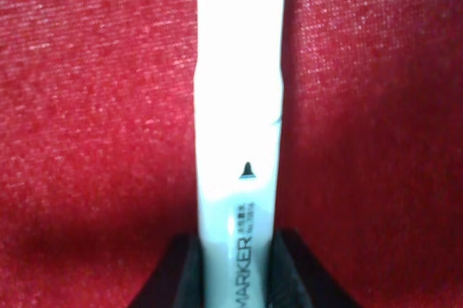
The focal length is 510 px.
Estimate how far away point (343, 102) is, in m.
0.11
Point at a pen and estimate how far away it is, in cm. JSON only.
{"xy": [241, 109], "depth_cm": 9.2}
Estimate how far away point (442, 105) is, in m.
0.11
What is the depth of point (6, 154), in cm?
10.9
